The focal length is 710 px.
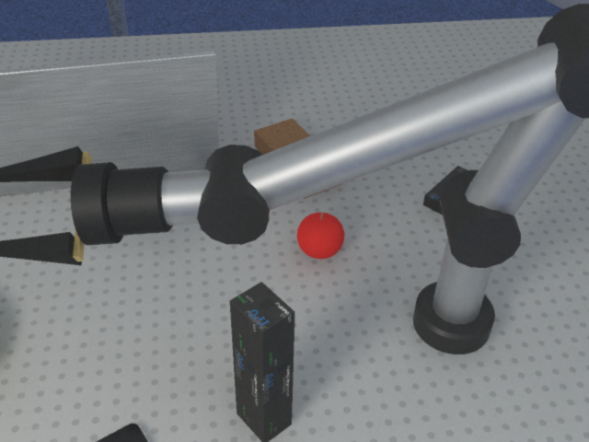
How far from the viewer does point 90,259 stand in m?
0.932

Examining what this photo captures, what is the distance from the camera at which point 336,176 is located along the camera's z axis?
2.218 ft

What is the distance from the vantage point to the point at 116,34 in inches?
97.86

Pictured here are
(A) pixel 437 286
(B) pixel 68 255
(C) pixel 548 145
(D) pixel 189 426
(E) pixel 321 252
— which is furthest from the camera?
(E) pixel 321 252

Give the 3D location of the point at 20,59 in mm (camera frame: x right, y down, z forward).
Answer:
(-506, -298, 1313)

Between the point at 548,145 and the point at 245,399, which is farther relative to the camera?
the point at 245,399

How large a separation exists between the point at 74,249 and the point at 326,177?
26.1 cm

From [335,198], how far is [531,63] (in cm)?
45.8

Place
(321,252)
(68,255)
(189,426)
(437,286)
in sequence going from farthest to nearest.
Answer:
(321,252)
(437,286)
(189,426)
(68,255)

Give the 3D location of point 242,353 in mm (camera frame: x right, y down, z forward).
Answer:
(-49, 125, 672)

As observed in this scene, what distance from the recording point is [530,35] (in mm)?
1423

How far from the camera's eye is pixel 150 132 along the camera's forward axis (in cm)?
98.3

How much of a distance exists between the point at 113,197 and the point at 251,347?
0.203m

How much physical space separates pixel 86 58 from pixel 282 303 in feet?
2.835

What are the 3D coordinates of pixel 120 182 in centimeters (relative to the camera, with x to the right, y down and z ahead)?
(-17.3, -3.8, 70.5)

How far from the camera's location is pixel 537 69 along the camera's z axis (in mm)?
608

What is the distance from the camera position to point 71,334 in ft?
2.752

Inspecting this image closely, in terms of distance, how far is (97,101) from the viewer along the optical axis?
0.920 m

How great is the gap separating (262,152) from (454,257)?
1.424 feet

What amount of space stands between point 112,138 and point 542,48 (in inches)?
23.21

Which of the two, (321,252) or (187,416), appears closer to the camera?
(187,416)

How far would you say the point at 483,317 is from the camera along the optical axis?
82.6cm

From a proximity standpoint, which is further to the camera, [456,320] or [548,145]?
[456,320]
